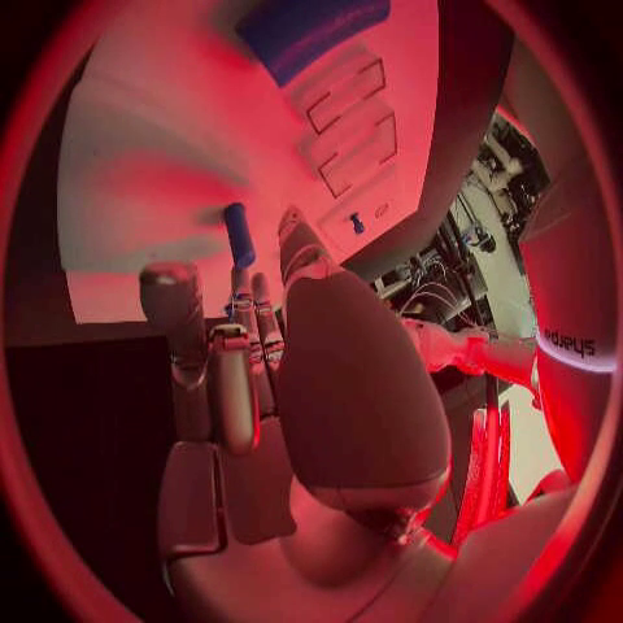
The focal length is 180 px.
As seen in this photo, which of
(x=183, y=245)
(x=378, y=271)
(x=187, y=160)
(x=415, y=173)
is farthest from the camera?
(x=378, y=271)

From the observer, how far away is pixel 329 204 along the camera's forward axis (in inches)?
6.97

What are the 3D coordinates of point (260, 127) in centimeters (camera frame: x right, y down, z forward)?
(-2.9, -9.2, 8.3)

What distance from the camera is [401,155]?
143mm

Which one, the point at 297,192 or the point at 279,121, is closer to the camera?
the point at 279,121

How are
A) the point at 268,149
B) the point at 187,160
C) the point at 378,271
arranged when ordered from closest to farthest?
the point at 187,160 < the point at 268,149 < the point at 378,271

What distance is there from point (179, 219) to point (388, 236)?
1.215 feet

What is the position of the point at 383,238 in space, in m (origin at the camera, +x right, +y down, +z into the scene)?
(0.161, -0.122, 0.334)

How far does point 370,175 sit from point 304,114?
0.340 ft

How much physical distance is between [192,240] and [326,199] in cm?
13.5

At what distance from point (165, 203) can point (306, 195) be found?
0.398 ft

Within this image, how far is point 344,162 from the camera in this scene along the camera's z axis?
11.4 cm

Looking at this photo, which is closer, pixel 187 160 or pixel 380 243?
pixel 187 160

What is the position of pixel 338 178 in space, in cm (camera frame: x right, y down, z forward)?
(2.5, -8.6, 12.4)

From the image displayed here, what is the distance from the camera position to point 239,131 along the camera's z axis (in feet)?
0.26

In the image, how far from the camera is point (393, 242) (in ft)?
1.27

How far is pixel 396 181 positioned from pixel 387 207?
4.5 centimetres

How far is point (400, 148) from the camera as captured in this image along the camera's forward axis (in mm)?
135

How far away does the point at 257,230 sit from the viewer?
16.4cm

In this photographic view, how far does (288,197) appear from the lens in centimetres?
14.6

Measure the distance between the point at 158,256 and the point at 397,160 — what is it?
0.25 metres

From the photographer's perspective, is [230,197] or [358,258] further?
[358,258]

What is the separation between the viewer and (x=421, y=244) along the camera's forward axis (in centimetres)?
53.4
